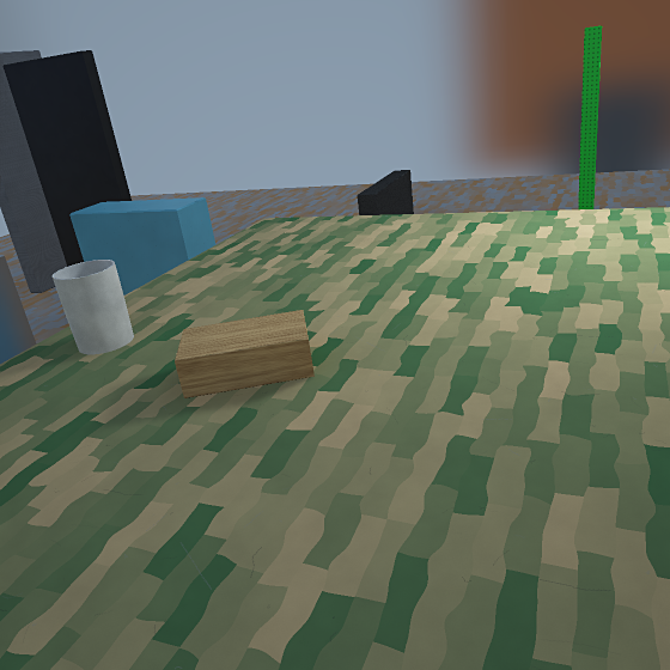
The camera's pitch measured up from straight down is 66°.
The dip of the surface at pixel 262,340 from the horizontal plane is 2°.
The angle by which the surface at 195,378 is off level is 90°.
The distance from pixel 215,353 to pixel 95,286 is 23.6 centimetres.
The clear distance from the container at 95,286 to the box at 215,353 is 13.8 centimetres.
